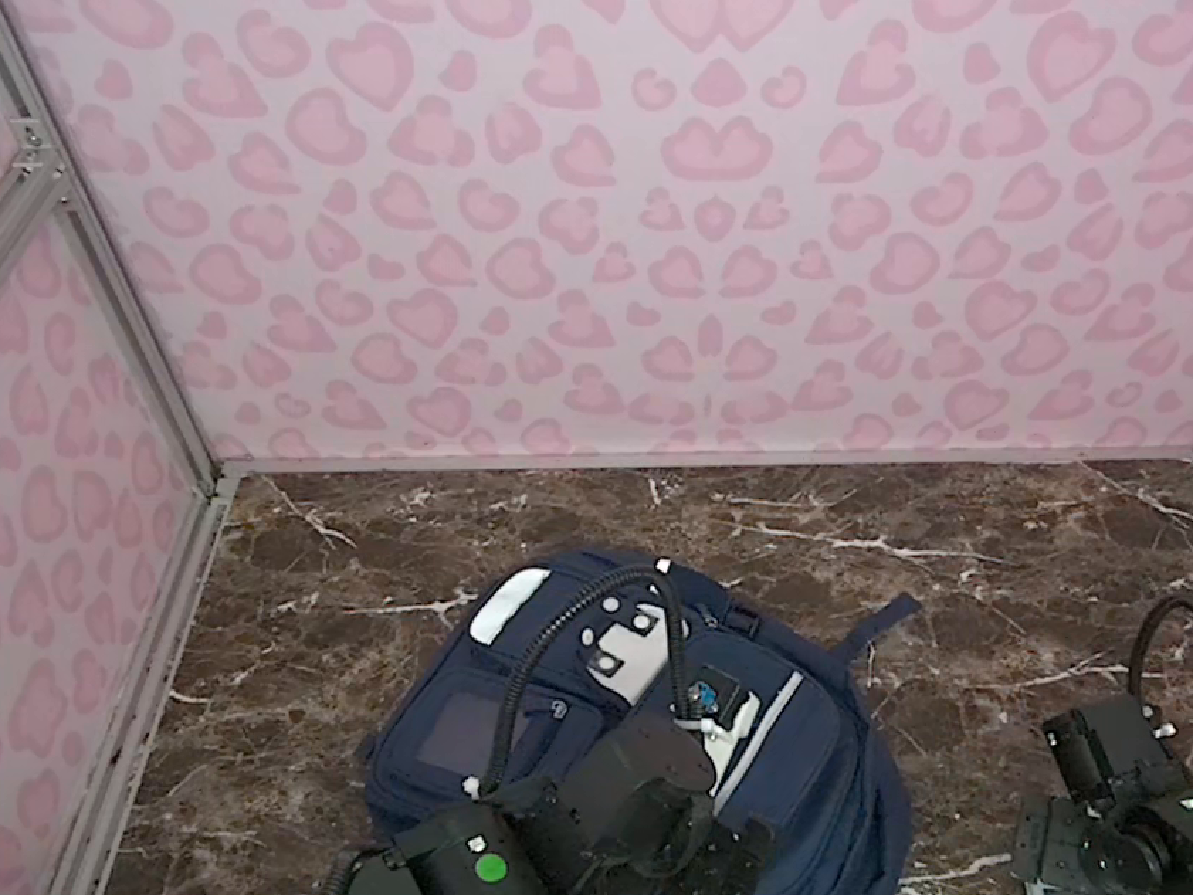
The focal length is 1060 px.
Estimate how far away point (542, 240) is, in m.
1.055
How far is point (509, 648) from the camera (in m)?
0.967
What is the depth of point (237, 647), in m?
1.076
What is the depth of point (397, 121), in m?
0.960
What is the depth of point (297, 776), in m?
0.982
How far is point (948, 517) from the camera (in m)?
1.182
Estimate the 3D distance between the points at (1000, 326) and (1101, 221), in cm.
14.3
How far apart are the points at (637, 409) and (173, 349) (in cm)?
50.9
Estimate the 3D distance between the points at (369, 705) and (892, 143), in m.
0.726
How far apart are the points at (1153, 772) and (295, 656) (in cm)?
78.5
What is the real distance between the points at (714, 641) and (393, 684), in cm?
32.0
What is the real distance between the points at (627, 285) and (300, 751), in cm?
56.1
